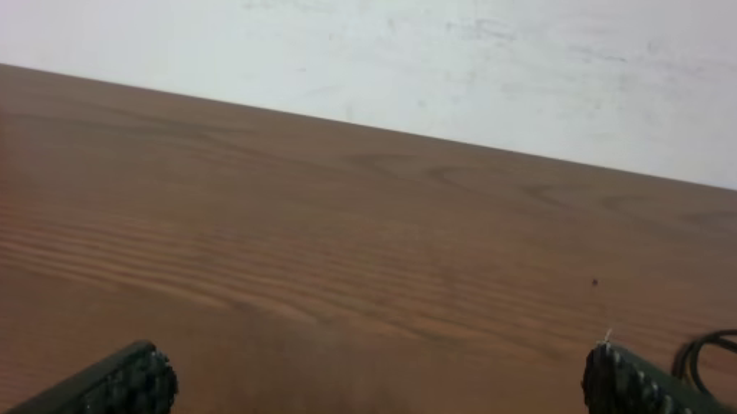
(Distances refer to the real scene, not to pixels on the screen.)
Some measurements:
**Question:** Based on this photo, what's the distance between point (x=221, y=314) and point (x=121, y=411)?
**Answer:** Somewhere around 0.253 m.

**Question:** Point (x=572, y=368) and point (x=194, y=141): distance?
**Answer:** Somewhere around 0.432 m.

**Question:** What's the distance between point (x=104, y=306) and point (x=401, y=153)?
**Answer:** Roughly 0.359 m in a straight line.

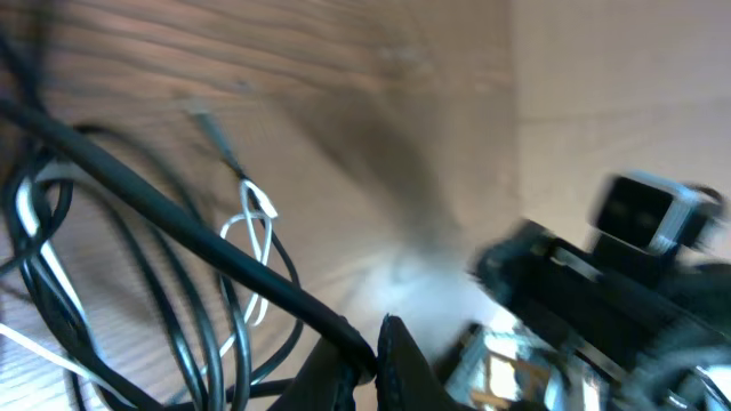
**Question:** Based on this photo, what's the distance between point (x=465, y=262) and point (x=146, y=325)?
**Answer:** Somewhere around 0.489 m.

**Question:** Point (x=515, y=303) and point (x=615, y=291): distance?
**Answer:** Somewhere around 0.060 m.

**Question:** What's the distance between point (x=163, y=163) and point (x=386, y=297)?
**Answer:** Roughly 0.276 m in a straight line.

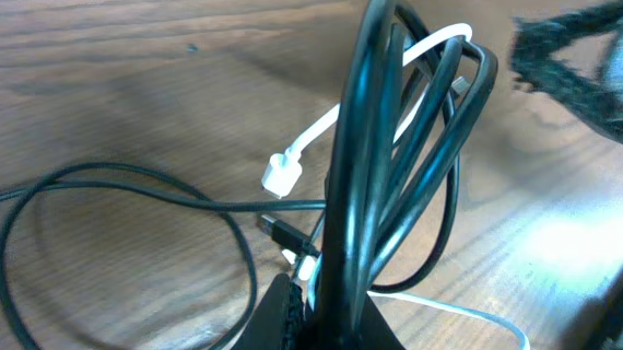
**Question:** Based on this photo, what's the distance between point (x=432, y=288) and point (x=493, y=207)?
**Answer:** Somewhere around 0.114 m.

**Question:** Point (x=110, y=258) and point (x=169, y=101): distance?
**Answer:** Somewhere around 0.113 m.

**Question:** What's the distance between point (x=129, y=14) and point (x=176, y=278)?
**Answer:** Roughly 0.197 m in a straight line.

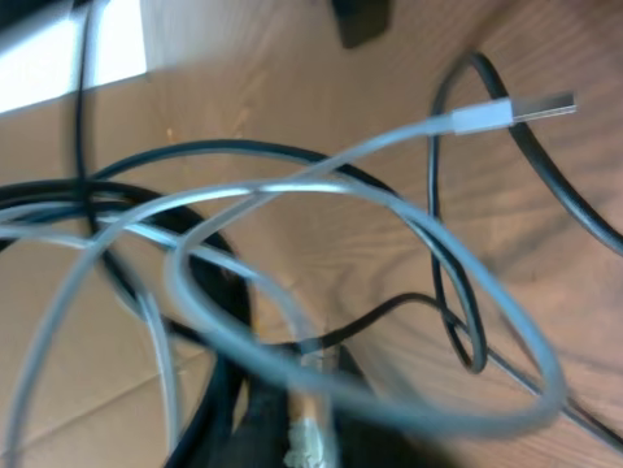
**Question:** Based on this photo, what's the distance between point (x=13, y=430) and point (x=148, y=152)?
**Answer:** Somewhere around 0.569 m.

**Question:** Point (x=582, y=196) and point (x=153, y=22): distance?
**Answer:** Somewhere around 0.677 m.

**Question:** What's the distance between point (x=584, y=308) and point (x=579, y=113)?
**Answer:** Roughly 0.079 m in a straight line.

